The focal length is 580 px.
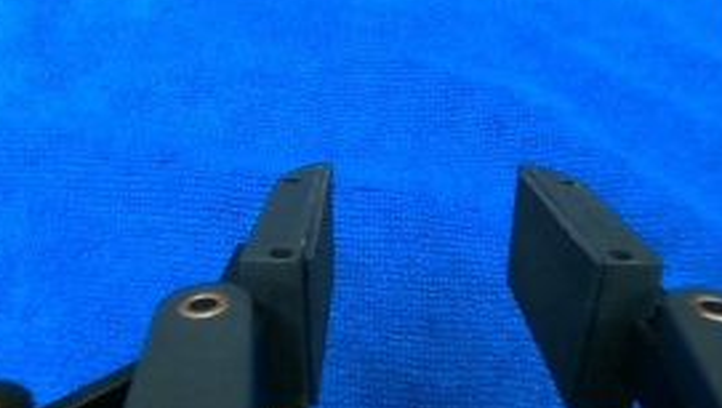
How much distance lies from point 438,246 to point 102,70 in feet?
0.402

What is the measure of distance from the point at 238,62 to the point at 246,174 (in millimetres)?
46

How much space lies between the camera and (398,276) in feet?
0.516

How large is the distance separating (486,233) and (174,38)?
0.124 meters

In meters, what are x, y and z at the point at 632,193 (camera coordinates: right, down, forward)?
(0.082, -0.003, 0.172)

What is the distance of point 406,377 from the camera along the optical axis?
14.3 centimetres

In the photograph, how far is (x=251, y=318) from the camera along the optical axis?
0.069 m

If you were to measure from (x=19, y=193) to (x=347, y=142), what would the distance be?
0.308 ft

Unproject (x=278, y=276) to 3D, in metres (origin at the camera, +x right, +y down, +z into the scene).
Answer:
(-0.010, 0.009, 0.074)

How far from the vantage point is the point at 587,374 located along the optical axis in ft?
0.254

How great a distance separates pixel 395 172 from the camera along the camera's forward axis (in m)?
0.174

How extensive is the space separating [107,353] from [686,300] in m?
0.128

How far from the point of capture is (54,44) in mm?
195

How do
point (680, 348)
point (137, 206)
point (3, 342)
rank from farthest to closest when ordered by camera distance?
point (137, 206)
point (3, 342)
point (680, 348)

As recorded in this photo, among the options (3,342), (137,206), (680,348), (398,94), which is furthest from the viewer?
(398,94)

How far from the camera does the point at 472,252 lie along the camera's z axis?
0.162m

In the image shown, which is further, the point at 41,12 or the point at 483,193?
the point at 41,12

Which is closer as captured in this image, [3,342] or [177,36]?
[3,342]

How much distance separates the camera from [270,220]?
85 mm

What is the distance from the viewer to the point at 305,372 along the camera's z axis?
7.8 centimetres

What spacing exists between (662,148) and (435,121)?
0.073 meters

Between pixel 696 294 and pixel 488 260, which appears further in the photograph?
pixel 488 260

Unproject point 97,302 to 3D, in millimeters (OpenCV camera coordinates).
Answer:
(-67, 25, 150)
